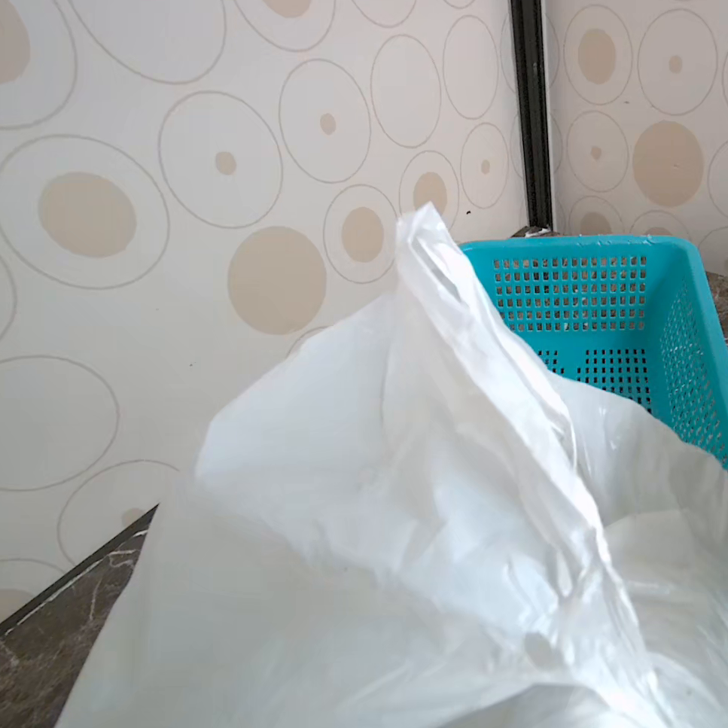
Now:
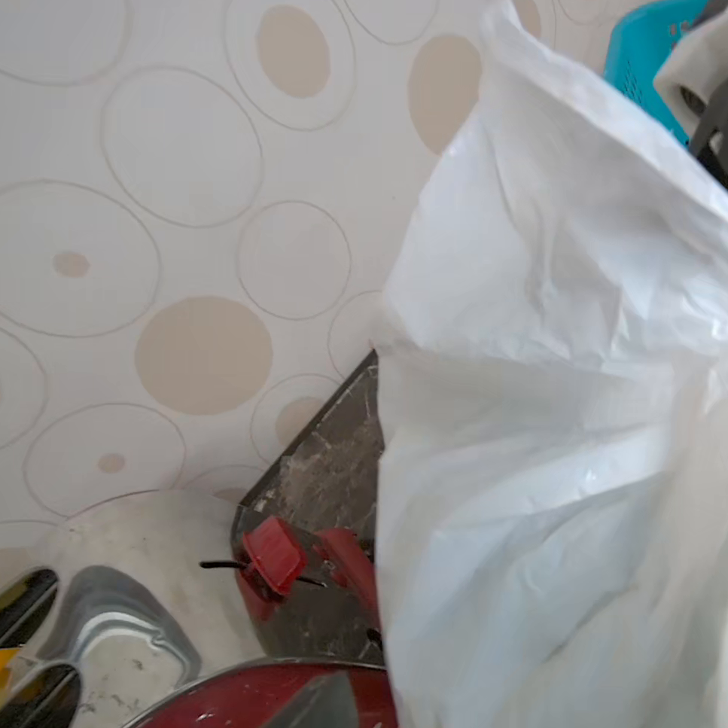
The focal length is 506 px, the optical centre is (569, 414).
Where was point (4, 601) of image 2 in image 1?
out of view
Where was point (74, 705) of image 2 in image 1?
out of view
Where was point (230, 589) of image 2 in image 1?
out of view
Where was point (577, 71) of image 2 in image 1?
moved
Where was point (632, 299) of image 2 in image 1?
moved
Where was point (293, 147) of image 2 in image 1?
[63, 303]
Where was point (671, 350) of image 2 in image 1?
moved
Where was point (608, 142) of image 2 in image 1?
moved
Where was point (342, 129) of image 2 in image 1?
[137, 293]
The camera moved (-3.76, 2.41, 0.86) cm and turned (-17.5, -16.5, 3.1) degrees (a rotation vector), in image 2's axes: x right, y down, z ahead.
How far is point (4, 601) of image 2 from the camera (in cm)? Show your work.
In image 1: out of view, so can't triangulate
Estimated depth ≈ 24.3 cm
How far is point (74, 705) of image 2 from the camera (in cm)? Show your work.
In image 1: out of view, so can't triangulate
Estimated depth ≈ 21.4 cm
